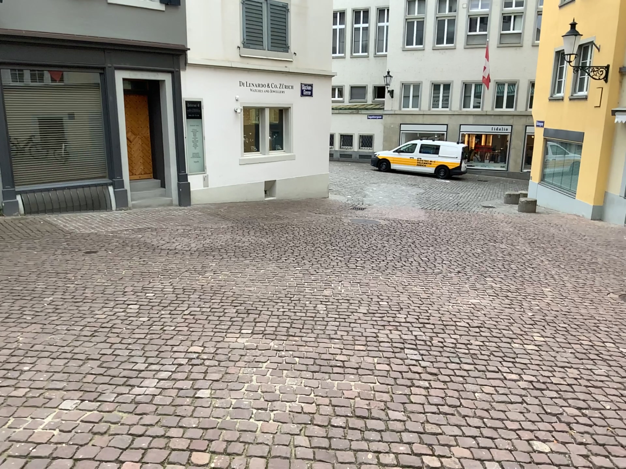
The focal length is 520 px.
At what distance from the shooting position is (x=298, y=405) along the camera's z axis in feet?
10.2

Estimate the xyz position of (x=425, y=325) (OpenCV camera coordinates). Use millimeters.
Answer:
(1100, 843, 4867)

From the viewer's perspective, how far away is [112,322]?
4.58 metres

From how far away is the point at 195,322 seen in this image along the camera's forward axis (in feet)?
15.2

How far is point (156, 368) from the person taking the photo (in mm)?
3527

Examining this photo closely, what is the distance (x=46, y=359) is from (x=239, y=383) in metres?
1.41

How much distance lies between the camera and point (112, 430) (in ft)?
8.96

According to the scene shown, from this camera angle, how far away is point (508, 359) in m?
4.11

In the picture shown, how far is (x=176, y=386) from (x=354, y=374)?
47.3 inches

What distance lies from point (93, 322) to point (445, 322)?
3215mm

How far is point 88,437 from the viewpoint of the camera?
2652 mm

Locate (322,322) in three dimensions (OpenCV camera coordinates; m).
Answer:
(0.14, 0.81, 4.82)

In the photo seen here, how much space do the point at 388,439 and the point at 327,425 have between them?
34 centimetres

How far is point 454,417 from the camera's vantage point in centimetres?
310

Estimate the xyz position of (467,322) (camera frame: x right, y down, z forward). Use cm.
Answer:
(153, 84, 500)

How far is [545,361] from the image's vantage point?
4.11 meters

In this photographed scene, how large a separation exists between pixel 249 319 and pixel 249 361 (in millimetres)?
1083
